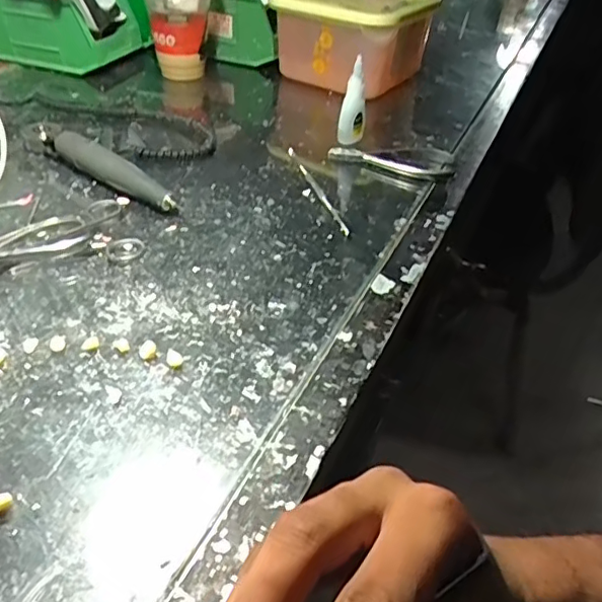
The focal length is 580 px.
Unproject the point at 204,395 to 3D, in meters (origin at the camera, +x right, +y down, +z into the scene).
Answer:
(-0.058, 0.056, 0.345)

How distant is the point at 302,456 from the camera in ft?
1.04

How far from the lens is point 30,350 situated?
365mm

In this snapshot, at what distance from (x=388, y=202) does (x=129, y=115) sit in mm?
313

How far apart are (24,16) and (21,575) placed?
0.69m

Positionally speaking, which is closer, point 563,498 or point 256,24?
point 256,24

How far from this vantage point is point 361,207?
516mm

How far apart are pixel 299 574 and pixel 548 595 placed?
139 mm

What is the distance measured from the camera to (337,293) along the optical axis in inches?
16.68

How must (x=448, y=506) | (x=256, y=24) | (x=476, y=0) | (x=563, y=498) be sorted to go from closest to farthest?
(x=448, y=506) → (x=256, y=24) → (x=563, y=498) → (x=476, y=0)

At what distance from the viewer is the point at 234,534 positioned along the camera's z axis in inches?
11.10

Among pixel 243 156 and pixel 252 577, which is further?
pixel 243 156

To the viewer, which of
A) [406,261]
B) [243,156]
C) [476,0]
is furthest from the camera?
[476,0]

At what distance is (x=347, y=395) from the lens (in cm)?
35.2

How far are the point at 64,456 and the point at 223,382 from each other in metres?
0.10

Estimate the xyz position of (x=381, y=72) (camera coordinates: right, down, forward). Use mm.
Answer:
(100, -284, 722)

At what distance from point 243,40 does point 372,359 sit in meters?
0.59

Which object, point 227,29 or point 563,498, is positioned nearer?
point 227,29

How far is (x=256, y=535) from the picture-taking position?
0.915ft

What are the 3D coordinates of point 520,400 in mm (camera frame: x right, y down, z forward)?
(553, 252, 1463)

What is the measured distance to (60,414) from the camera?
0.33 meters

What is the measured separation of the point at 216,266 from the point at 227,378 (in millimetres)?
117

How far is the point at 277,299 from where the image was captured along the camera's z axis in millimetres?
416
